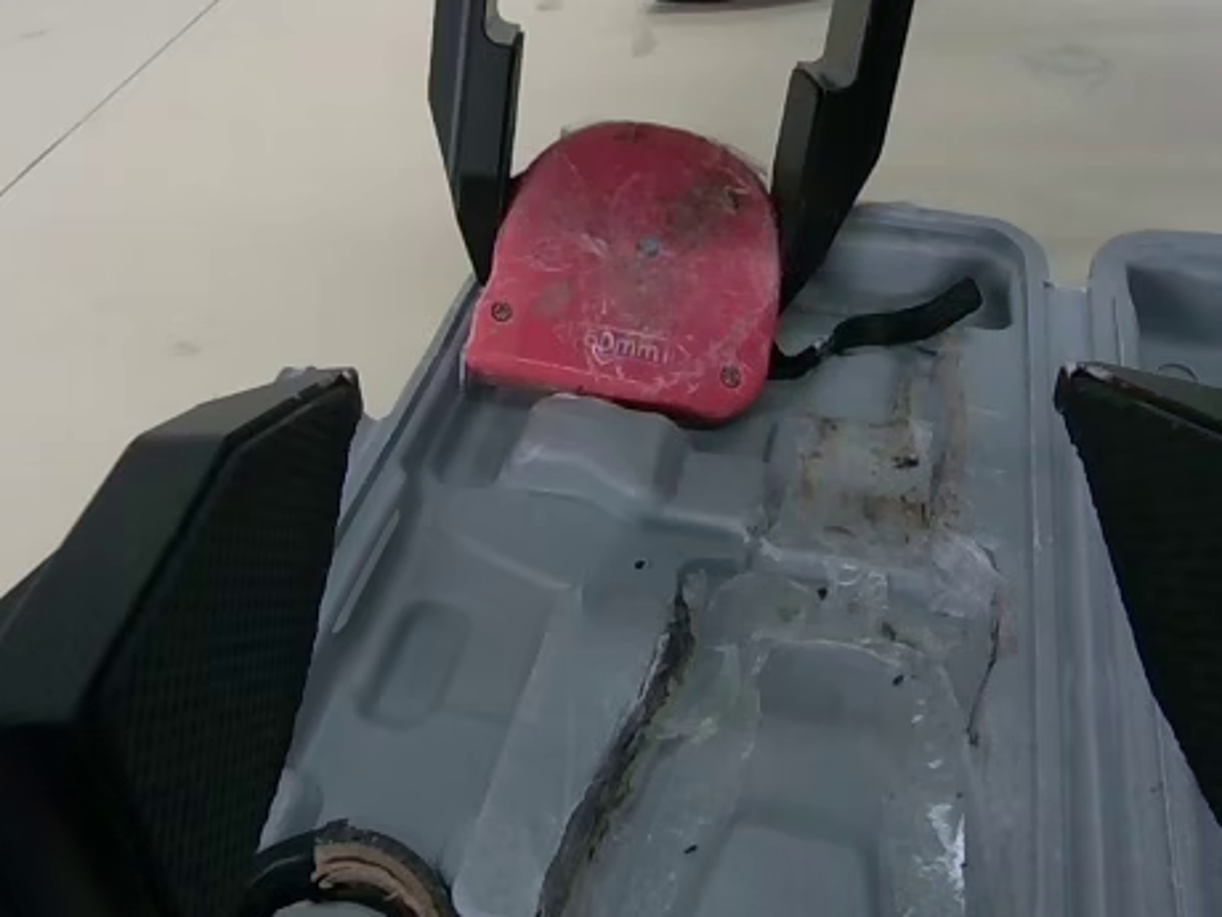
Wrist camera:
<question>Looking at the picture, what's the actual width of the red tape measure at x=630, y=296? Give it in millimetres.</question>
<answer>56 millimetres</answer>
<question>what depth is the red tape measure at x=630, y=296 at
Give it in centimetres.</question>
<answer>20.4 centimetres</answer>
